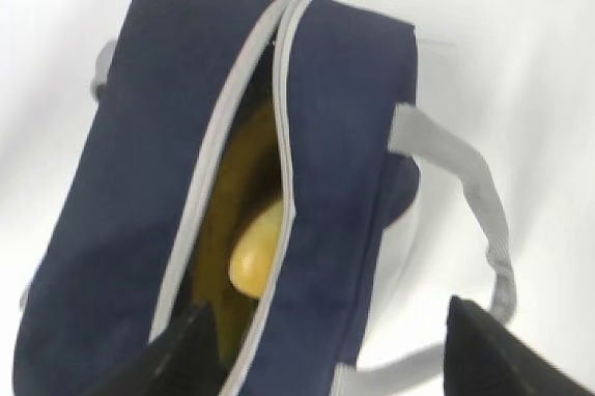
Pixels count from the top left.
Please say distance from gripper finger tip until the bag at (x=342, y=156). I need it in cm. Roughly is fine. ~10 cm
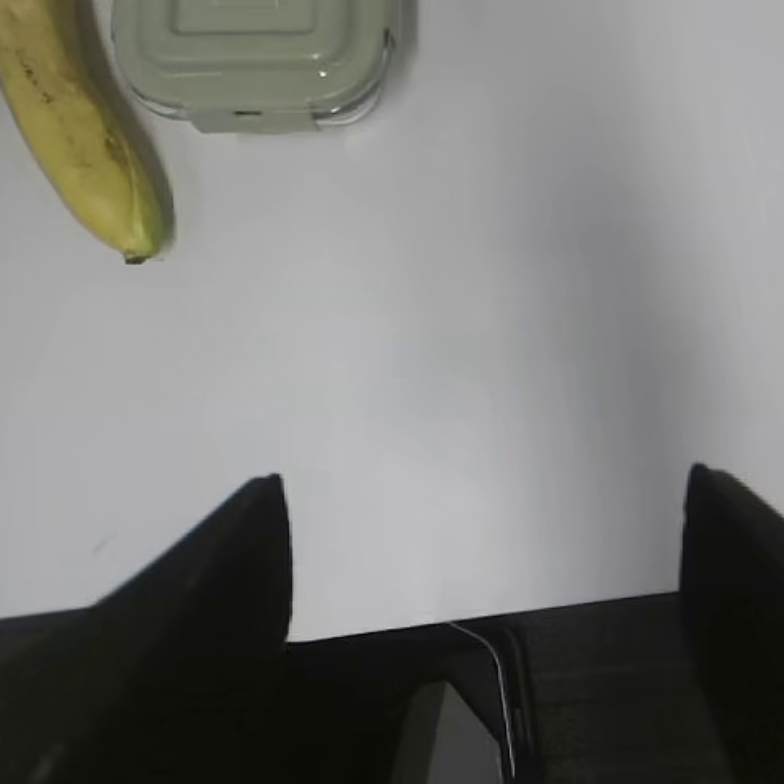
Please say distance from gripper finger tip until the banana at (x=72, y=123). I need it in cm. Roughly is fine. ~28 cm
